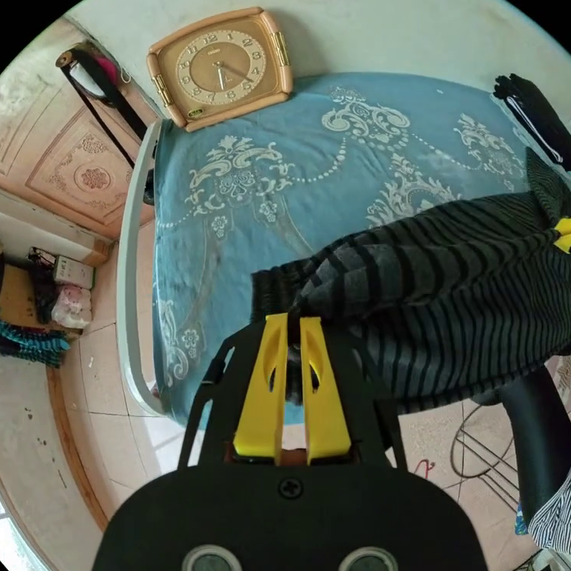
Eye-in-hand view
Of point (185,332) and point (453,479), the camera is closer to point (185,332).
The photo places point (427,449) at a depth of 680 millimeters.
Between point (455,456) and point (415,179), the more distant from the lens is point (455,456).
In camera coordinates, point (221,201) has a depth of 502 millimeters.
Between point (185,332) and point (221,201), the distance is 316 millimeters.
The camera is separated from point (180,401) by 380 millimeters.
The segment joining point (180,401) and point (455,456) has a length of 1245 millimeters.
